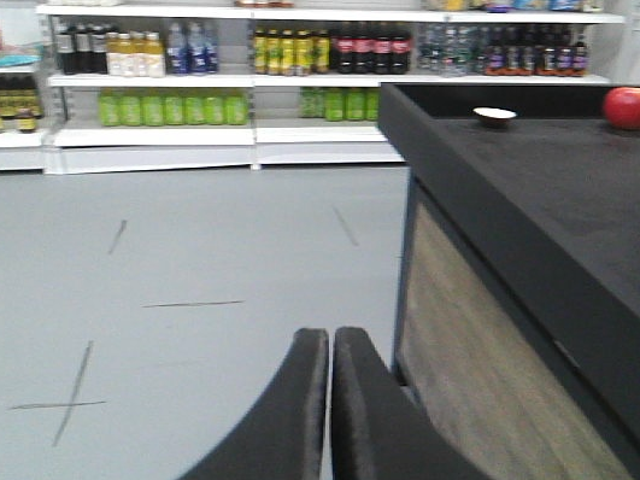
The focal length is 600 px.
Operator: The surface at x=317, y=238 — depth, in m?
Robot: 2.30
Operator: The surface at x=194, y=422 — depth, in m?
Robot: 1.41
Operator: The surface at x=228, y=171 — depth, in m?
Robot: 2.92
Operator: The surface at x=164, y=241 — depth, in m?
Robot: 2.24
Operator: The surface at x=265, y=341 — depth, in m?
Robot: 1.70
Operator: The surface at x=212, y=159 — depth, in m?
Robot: 2.90
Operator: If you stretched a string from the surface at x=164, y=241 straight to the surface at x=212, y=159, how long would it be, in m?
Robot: 0.77
